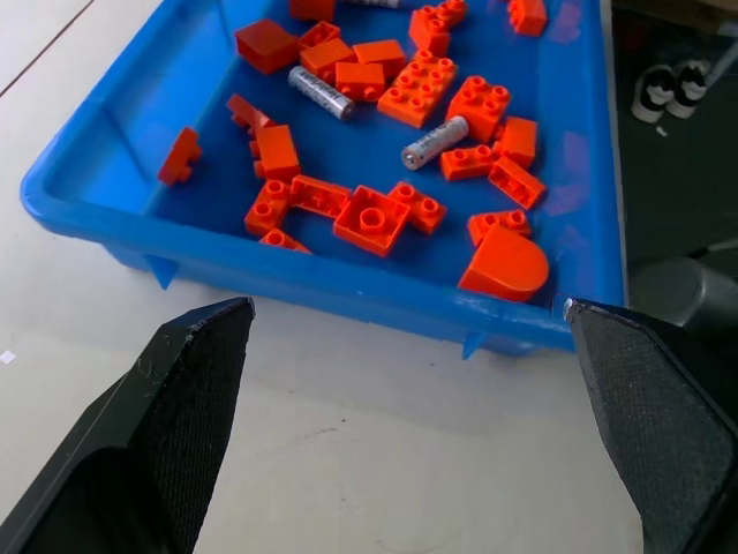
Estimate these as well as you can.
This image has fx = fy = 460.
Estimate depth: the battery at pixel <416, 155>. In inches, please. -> That's 9.7 in.
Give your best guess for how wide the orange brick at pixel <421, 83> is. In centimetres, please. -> About 2.9 cm, judging by the image.
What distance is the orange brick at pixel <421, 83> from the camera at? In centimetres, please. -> Depth: 28.1 cm.
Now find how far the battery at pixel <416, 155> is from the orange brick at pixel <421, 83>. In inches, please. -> Best guess: 2.5 in.
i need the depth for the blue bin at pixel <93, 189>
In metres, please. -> I'd estimate 0.190 m.
